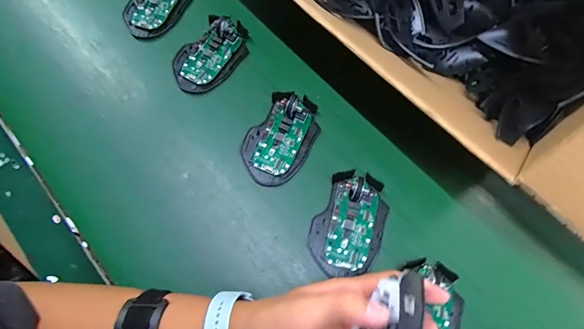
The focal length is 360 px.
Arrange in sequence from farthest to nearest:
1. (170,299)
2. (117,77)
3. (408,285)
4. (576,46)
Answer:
1. (117,77)
2. (576,46)
3. (170,299)
4. (408,285)

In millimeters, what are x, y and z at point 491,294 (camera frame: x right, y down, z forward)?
(223, 146, 401)

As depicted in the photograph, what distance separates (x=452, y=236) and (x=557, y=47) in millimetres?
221

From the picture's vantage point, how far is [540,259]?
39.2 centimetres

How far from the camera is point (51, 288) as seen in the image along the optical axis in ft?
0.978

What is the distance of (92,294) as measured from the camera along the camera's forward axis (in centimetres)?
30.0

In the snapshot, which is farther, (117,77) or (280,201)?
(117,77)

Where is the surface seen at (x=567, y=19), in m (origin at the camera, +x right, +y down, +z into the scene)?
(0.257, -0.135, 0.334)

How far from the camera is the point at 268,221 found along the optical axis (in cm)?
39.1

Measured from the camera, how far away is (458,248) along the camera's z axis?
0.419 meters

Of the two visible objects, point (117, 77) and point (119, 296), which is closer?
point (119, 296)

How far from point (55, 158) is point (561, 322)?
617 mm

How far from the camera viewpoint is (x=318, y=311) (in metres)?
0.242

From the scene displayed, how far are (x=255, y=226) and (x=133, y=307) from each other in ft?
0.464

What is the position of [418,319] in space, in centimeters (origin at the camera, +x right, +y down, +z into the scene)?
(8.6, 10.5, 24.2)

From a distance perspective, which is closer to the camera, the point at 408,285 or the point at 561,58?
the point at 408,285

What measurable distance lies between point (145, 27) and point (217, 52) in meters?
0.107

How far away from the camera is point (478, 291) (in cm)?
40.6

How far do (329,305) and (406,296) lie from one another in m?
0.052

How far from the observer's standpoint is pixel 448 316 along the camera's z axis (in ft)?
1.153

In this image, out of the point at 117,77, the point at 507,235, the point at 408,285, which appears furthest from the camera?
the point at 117,77

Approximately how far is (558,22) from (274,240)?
0.347 m

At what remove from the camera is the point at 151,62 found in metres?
0.460
